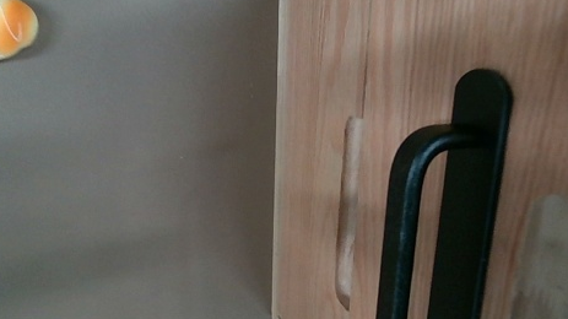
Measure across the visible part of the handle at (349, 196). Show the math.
Actual size ≈ 12.2 cm
Endpoints: (341, 303), (355, 117)
Size in the image = sqrt((355 - 341)^2 + (303 - 117)^2) = 187 px
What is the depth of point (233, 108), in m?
0.405
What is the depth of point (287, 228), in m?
0.418
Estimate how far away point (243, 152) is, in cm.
41.8
